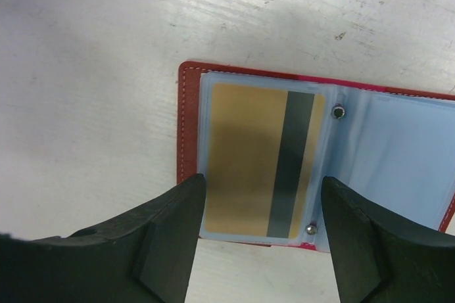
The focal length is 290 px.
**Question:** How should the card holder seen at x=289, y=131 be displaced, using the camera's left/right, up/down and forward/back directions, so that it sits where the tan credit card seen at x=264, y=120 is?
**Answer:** Left 1.3 centimetres, then up 0.5 centimetres, then back 0.2 centimetres.

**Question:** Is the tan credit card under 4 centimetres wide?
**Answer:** No.

